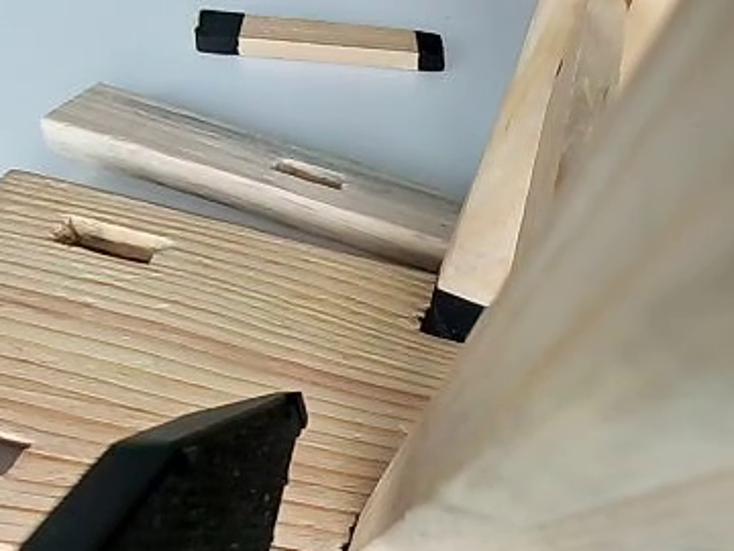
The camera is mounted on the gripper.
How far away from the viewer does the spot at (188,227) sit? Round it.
26cm.
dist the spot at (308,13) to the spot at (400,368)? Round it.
25cm.
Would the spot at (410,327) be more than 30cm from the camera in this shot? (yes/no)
No.
